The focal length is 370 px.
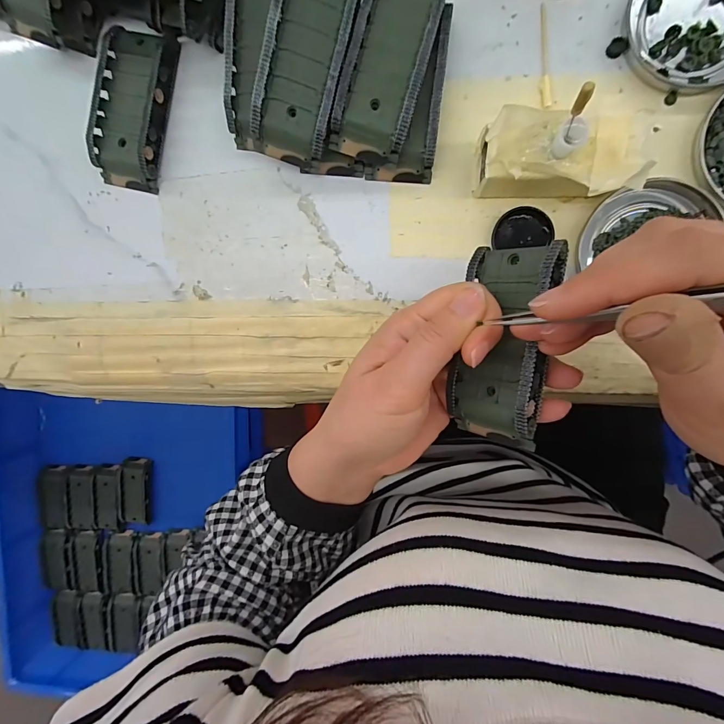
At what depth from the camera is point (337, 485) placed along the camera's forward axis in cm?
21.6

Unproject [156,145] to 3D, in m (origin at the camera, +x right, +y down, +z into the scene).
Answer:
(-0.140, -0.147, 0.251)

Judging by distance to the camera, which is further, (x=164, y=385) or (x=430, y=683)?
(x=164, y=385)

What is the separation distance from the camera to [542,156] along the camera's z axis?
197mm

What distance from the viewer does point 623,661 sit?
14.9 cm

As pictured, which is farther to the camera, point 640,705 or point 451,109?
point 451,109

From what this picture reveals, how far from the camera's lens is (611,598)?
16.5cm

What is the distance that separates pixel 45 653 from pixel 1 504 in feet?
0.875

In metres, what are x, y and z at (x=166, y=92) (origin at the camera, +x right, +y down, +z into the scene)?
(-0.133, -0.183, 0.250)

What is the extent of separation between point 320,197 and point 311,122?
4.3 cm

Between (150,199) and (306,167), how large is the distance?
12.0cm

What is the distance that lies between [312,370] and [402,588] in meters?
0.142

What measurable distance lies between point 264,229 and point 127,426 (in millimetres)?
438

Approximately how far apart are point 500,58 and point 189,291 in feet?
0.832

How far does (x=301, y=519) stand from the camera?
23.7 centimetres

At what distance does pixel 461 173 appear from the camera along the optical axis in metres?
0.235

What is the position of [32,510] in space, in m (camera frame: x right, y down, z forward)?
(-0.494, 0.222, 0.553)

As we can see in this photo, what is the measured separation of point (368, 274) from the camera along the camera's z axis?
0.818 feet

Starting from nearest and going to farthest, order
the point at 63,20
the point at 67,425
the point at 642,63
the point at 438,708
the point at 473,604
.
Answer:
the point at 438,708, the point at 473,604, the point at 642,63, the point at 63,20, the point at 67,425

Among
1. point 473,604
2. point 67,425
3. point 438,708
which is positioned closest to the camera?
point 438,708

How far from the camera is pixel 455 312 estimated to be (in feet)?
0.543

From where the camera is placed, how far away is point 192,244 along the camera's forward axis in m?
0.263

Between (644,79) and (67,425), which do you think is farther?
(67,425)
